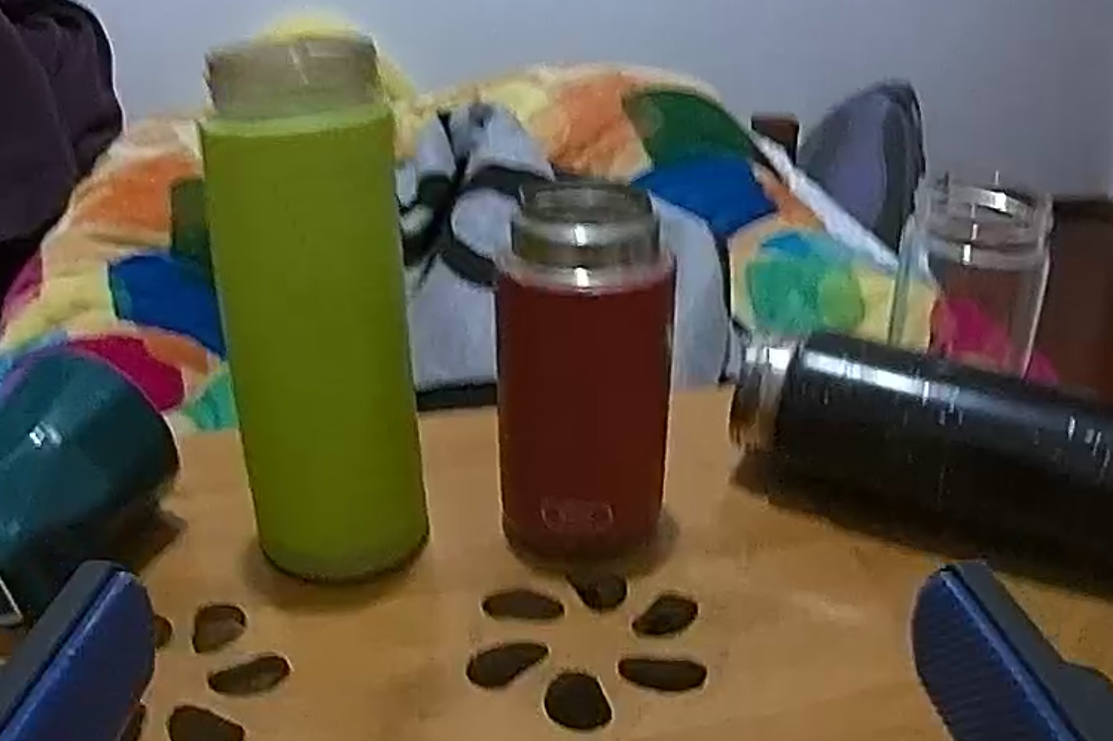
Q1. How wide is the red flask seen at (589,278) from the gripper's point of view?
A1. ~5.6 centimeters.

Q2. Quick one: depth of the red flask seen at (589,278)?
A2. ~28.0 centimeters.

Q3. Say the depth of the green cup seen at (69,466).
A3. ~28.4 centimeters.

